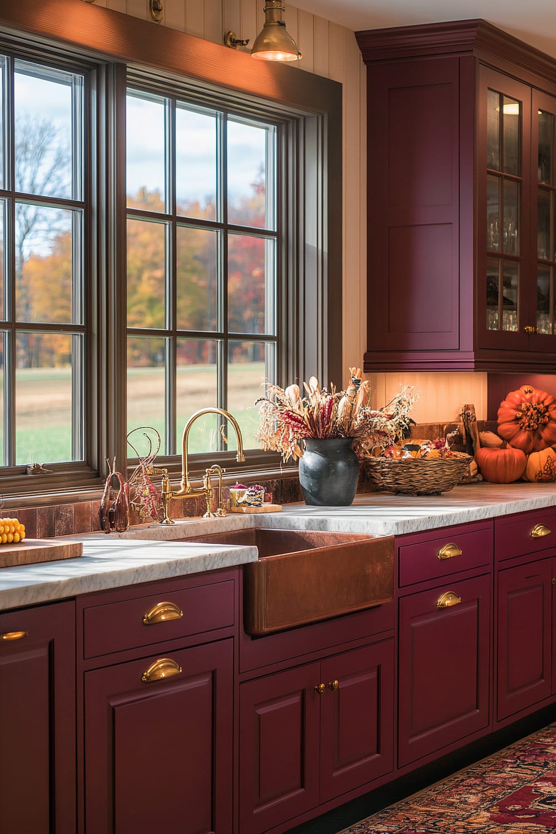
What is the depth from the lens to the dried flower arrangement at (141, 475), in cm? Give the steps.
Edges: (143, 425), (145, 522)
True span across the view ≈ 29.3 cm
Span in the image = √((145 - 143)² + (522 - 425)²) = 97 px
Focal length ≈ 1000 px
Depth = focal length × true span / span in the image = 1000 × 29.3 / 97 = 302.1 cm
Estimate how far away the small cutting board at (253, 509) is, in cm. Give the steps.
Edges: (230, 510), (282, 507)
True span across the view ≈ 17.2 cm
Span in the image = √((282 - 230)² + (510 - 507)²) = 52 px
Depth = focal length × true span / span in the image = 1000 × 17.2 / 52 = 330.8 cm
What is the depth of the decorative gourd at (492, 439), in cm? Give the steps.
Edges: (479, 440), (503, 440)
True span across the view ≈ 10.9 cm
Span in the image = 503 - 479 = 24 px
Depth = focal length × true span / span in the image = 1000 × 10.9 / 24 = 454.2 cm
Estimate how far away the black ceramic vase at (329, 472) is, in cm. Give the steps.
Edges: (329, 438), (329, 506)
True span across the view ≈ 23.5 cm
Span in the image = 506 - 438 = 68 px
Depth = focal length × true span / span in the image = 1000 × 23.5 / 68 = 345.6 cm
